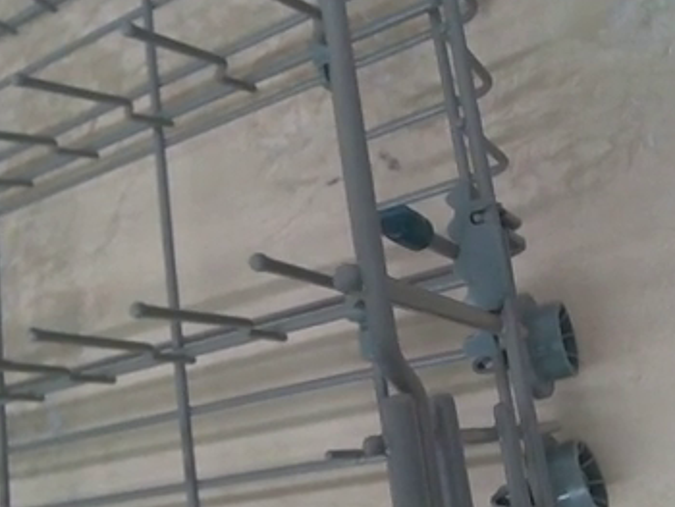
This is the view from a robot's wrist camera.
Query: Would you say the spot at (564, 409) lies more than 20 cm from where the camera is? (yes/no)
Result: Yes.
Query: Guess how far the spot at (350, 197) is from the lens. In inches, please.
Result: 5.4 in.
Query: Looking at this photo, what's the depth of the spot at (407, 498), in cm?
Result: 12.1 cm.
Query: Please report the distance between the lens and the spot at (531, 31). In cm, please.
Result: 29.7 cm.
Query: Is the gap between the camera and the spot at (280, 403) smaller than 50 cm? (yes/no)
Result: Yes.
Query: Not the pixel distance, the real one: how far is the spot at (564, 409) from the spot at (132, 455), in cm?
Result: 20.4 cm.
